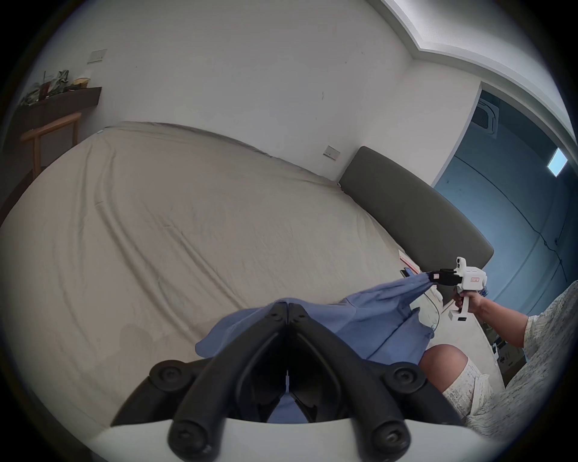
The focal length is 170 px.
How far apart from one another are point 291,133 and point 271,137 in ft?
0.542

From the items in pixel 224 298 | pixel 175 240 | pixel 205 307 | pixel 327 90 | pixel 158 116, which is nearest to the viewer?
pixel 205 307

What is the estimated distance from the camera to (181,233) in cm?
31.1

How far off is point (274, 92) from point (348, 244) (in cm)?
111.8

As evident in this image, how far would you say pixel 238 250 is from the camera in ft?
1.186

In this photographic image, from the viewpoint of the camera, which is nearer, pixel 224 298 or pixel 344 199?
pixel 224 298

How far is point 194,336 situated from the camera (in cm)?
18.6

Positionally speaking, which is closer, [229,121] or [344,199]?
[229,121]

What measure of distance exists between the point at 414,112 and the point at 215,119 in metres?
1.676

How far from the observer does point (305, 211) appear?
711mm

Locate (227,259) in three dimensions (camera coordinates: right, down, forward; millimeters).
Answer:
(-124, 57, 328)

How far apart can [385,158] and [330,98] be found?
692mm

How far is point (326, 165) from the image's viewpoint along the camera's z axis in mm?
1540

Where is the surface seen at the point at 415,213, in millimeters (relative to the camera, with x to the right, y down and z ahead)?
(906, -131, 1013)

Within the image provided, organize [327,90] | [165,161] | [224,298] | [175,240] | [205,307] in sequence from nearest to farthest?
[205,307] < [224,298] < [175,240] < [165,161] < [327,90]

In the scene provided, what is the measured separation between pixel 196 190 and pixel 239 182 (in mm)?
206

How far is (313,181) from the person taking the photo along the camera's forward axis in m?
1.214

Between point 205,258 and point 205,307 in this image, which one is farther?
point 205,258

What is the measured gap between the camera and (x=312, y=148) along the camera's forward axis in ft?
4.485

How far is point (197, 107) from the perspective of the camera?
2.702 feet

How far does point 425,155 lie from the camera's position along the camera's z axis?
1.002 m

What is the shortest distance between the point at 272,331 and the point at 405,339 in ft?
1.694

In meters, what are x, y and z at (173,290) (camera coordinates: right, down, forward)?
(-0.181, 0.093, 0.220)
